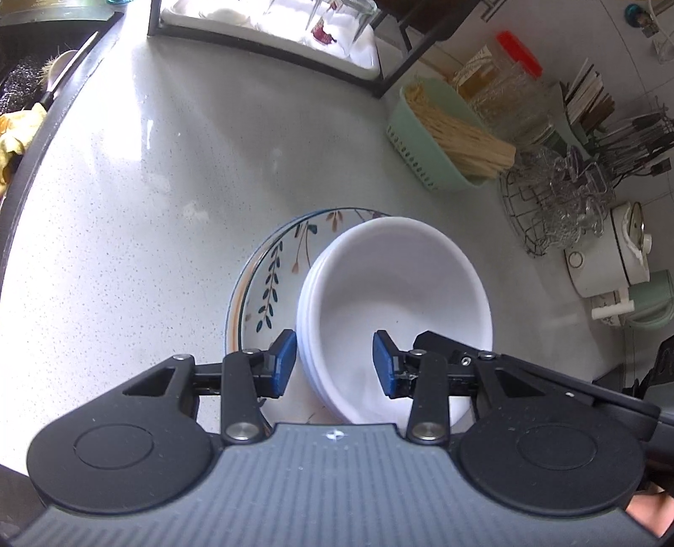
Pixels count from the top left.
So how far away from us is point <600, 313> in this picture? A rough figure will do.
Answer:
52 cm
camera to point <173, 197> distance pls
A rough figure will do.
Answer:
22 cm
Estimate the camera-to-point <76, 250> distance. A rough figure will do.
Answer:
17 cm
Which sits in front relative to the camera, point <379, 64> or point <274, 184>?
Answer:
Point <274, 184>
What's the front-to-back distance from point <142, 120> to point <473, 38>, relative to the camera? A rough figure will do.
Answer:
17 cm
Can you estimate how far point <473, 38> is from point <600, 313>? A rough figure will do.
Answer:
62 cm
